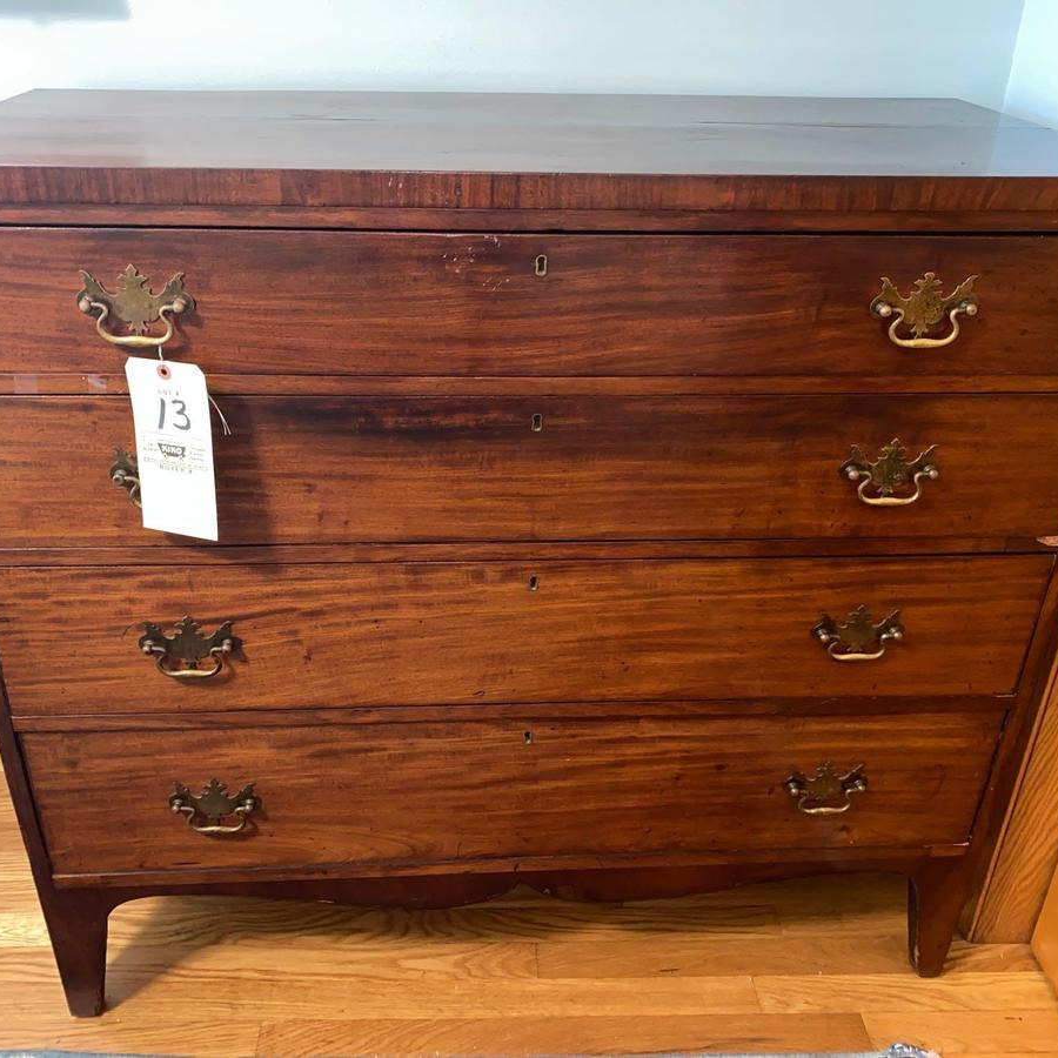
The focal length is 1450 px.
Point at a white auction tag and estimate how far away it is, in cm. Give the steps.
Location: (173, 446)
Opposite edges: (159, 360), (187, 535)
Span in the image = sqrt((187 - 159)^2 + (535 - 360)^2) = 177 px
Real span: about 14.2 cm
Distance = focal length * real span / span in the image = 1450 * 14.2 / 177 = 116.3 cm
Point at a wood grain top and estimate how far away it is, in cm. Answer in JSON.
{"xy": [511, 149], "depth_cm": 119.0}
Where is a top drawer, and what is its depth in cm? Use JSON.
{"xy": [507, 302], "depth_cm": 114.9}
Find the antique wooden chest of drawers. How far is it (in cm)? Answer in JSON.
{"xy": [513, 477], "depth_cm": 121.8}
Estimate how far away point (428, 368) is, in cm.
117.1
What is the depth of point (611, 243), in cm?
113.4
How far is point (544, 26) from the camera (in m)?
1.513
